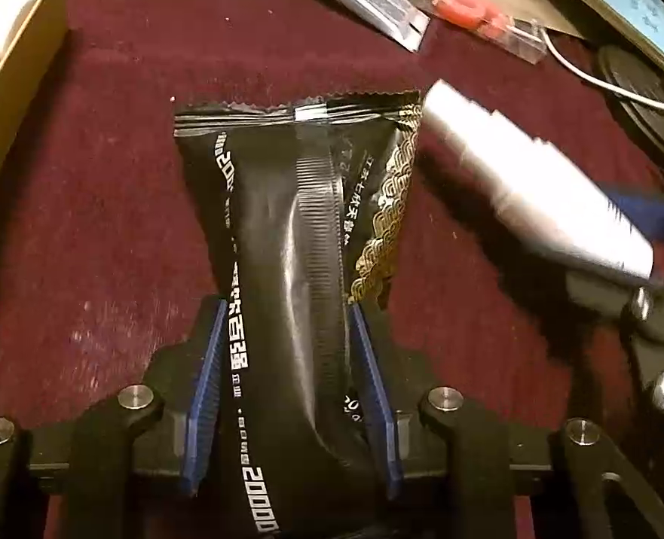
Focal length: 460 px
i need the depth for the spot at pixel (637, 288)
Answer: The spot at pixel (637, 288) sits 117 millimeters from the camera.
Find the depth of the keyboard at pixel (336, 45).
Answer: I can't answer that: there isn't a keyboard in the photo.
